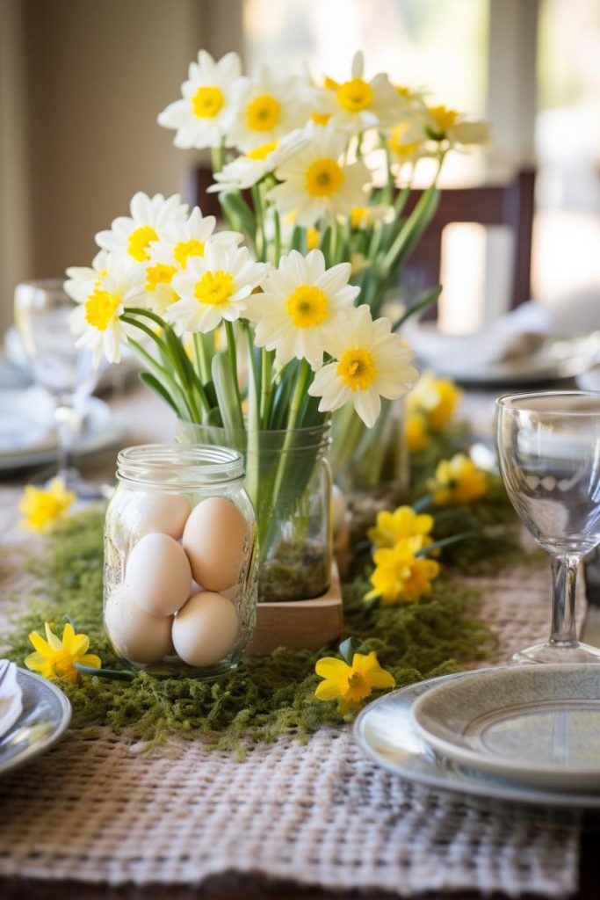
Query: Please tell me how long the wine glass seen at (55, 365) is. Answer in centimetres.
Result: 18.0
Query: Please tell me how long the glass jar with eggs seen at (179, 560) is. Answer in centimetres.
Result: 12.6
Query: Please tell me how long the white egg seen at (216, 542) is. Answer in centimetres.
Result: 5.1
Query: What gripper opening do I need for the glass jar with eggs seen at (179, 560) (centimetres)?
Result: 8.3
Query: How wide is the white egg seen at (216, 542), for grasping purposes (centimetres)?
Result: 3.5
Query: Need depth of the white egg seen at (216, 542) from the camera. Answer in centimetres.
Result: 92.9
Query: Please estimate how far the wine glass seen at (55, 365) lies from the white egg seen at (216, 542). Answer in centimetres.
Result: 50.1
